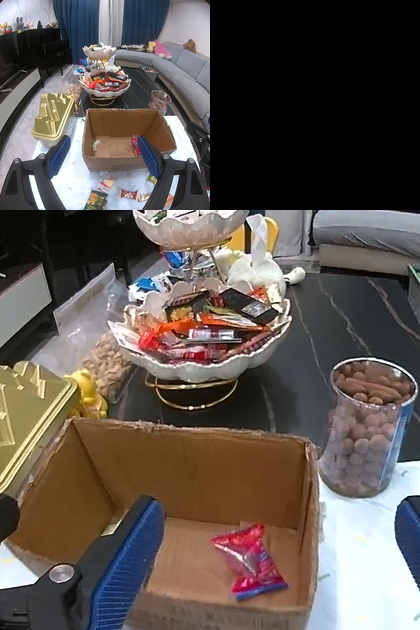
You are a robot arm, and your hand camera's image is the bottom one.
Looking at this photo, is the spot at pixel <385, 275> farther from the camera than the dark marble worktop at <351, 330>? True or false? true
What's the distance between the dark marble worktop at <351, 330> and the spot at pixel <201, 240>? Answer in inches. 14.8 in
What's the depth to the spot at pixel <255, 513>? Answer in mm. 374 mm
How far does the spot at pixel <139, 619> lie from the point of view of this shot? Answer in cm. 27.6 cm
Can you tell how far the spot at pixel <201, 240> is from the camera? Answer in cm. 51.0 cm
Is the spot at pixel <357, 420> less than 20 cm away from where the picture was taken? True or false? false
